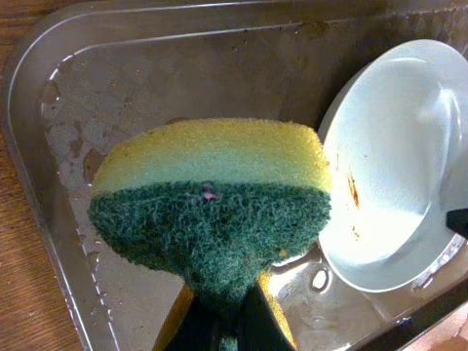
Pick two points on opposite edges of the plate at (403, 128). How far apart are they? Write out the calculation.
Actual size ≈ 19.1 cm
Edges: (402, 44), (402, 285)
Size in pixels = 285 - 44 = 241 px
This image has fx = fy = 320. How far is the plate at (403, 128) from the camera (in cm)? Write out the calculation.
Depth = focal length · actual size / size in pixels = 320 · 19.1 / 241 = 25.4 cm
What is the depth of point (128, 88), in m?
0.157
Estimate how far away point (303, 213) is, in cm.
7.5
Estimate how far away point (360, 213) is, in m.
0.246
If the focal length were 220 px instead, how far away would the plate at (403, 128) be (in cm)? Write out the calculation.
Depth = focal length · actual size / size in pixels = 220 · 19.1 / 241 = 17.4 cm
